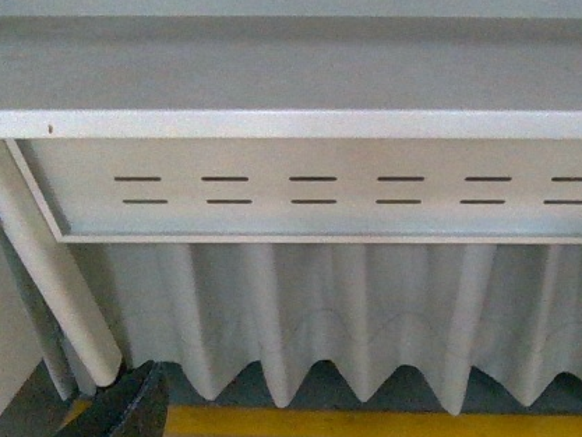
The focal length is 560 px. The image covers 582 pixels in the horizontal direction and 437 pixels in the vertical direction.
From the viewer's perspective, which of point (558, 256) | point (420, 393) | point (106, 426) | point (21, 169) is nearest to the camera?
point (106, 426)

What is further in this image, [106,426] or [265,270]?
[265,270]

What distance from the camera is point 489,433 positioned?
76.3 centimetres

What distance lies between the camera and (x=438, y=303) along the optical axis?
732 millimetres

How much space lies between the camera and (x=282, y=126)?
0.355 m

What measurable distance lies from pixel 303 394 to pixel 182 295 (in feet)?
0.806

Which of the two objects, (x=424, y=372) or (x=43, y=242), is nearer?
(x=43, y=242)

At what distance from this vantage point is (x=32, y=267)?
23.31 inches

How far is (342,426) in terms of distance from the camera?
793 millimetres

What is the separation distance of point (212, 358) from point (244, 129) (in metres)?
0.481

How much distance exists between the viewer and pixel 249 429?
0.798 metres

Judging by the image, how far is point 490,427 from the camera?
0.773 meters

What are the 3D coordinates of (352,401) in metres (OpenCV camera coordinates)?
(0.092, 0.275, 0.820)

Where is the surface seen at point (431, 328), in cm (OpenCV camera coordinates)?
(19.4, 15.2, 74.9)

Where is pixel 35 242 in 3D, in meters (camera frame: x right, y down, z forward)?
(-0.255, 0.024, 0.575)

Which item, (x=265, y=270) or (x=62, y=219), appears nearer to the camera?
(x=62, y=219)

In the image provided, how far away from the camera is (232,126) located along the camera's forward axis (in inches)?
14.07

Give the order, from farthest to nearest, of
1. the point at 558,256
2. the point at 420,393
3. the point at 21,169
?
the point at 420,393
the point at 558,256
the point at 21,169

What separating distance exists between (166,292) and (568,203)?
0.514m

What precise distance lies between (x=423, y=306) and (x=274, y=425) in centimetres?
28.1

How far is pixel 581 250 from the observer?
700 mm

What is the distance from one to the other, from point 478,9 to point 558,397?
0.568 meters

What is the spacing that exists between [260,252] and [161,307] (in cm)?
19.2
